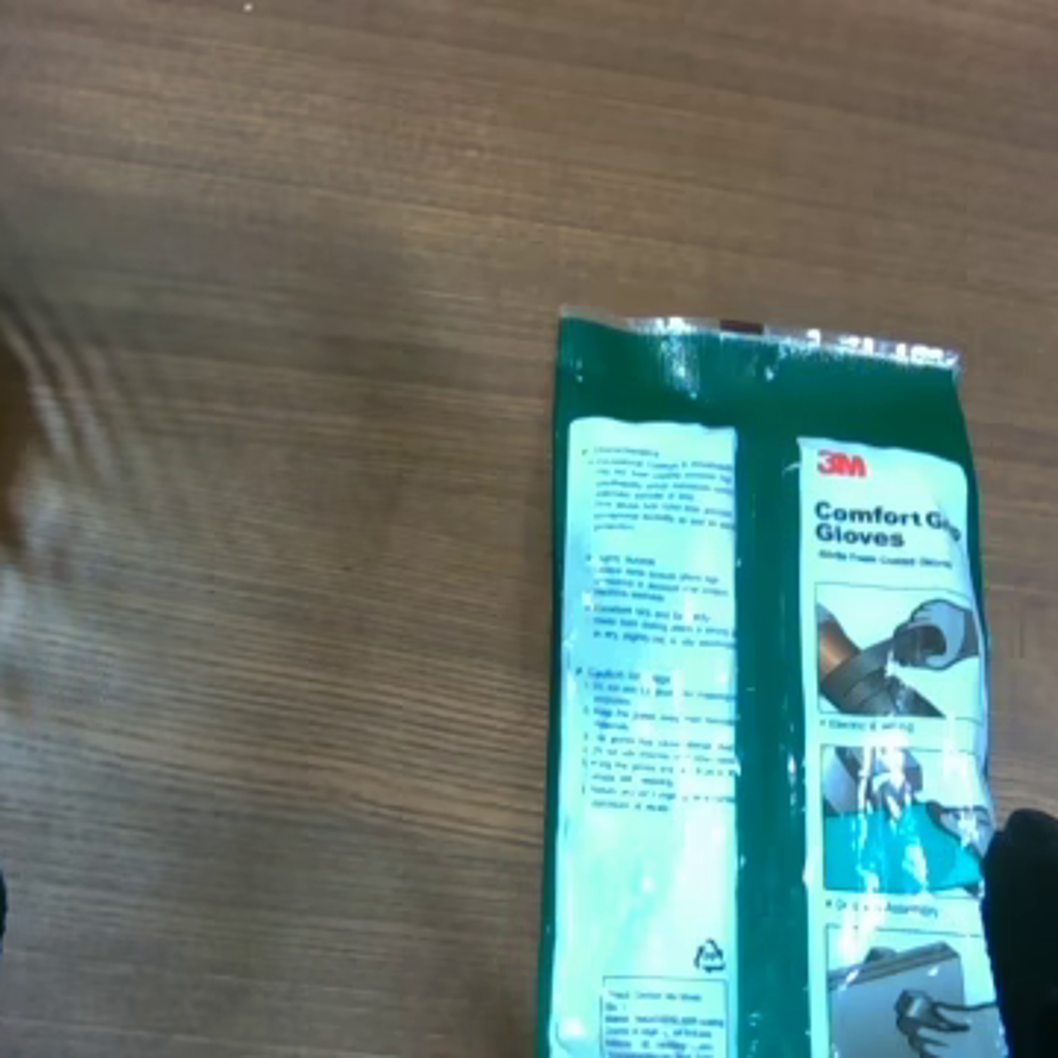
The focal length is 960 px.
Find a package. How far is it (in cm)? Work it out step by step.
Location: (768, 733)
Edges: (556, 686), (985, 686)
Size in pixels = 985 - 556 = 429 px
True size: about 12.4 cm
Depth = focal length * true size / size in pixels = 960 * 12.4 / 429 = 27.7 cm
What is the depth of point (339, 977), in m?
0.247
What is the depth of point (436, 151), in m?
0.336
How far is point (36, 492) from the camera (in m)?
0.280
